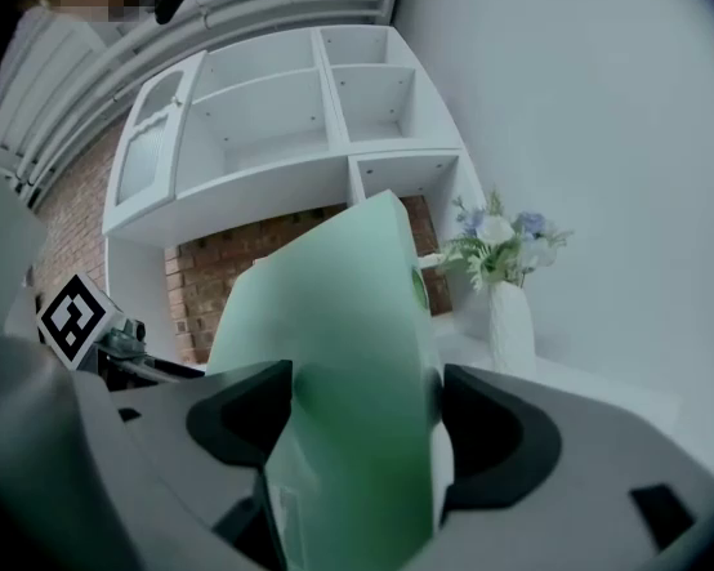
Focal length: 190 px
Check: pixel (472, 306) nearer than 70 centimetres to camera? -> Yes.
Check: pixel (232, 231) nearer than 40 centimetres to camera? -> No.
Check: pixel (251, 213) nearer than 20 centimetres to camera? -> No.
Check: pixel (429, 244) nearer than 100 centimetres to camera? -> Yes.
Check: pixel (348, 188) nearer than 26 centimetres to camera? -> No.
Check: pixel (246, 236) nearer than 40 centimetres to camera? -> No.
